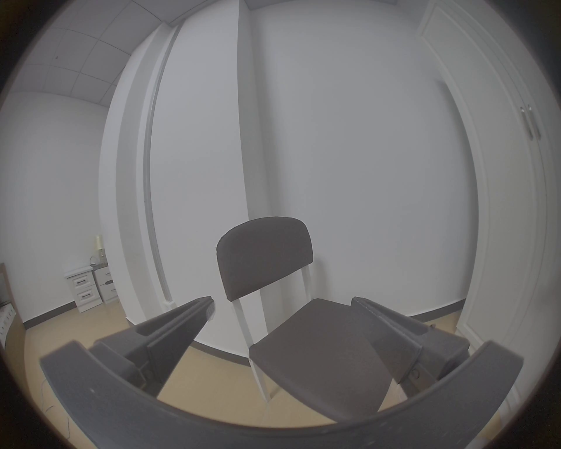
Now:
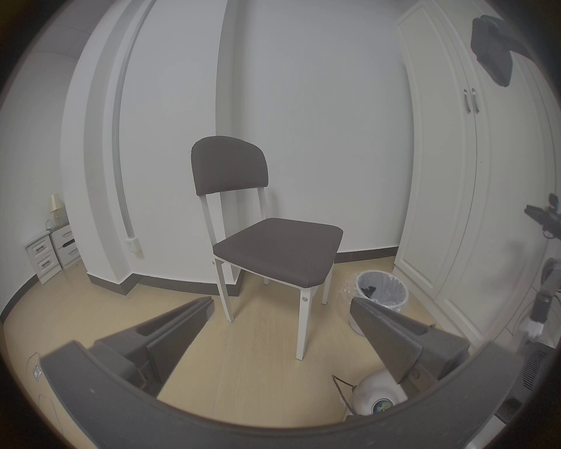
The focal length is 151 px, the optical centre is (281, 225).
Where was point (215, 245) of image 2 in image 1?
[251, 346]
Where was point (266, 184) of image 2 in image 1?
[310, 262]
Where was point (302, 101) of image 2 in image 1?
[342, 151]
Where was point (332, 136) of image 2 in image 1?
[382, 188]
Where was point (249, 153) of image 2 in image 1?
[288, 232]
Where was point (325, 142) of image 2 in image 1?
[376, 196]
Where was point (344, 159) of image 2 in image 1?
[398, 214]
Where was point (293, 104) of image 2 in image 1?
[332, 156]
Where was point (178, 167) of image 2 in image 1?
[211, 245]
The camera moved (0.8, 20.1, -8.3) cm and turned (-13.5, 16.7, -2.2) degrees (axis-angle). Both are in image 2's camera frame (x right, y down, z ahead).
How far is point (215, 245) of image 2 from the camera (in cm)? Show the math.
Same point in image 1: (251, 346)
Lens distortion: too large to triangulate
Depth by eye ≈ 49.4 cm
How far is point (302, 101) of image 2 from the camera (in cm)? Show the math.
Same point in image 1: (342, 151)
Lens distortion: too large to triangulate
Depth by eye ≈ 72.4 cm
